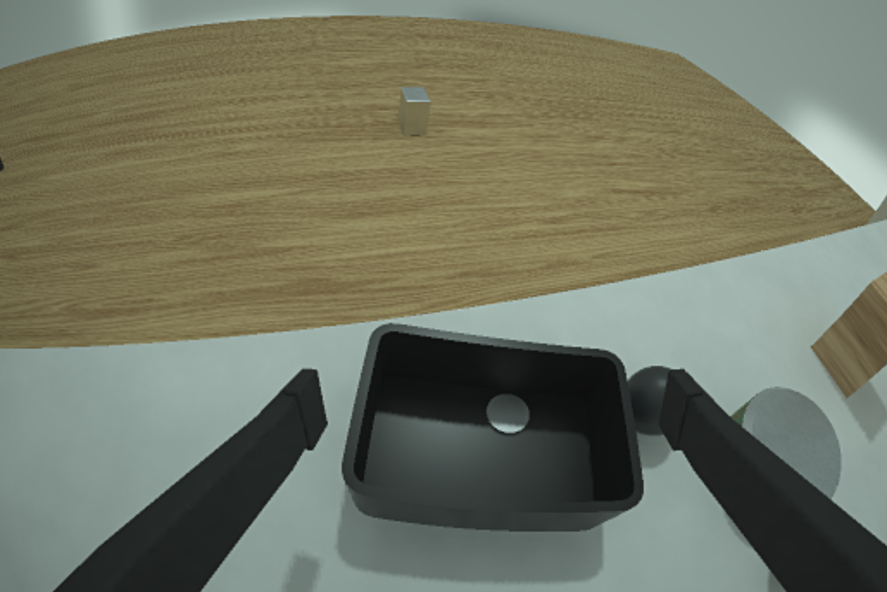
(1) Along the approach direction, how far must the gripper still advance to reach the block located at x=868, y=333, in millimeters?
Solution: 109
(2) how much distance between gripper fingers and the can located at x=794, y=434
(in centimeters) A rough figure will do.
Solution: 20
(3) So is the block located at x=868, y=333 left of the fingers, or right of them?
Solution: right
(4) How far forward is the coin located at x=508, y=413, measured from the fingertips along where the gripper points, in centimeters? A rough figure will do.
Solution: 8
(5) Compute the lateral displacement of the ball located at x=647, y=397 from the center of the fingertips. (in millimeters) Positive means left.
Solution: -79
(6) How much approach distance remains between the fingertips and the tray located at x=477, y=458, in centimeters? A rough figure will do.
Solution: 6
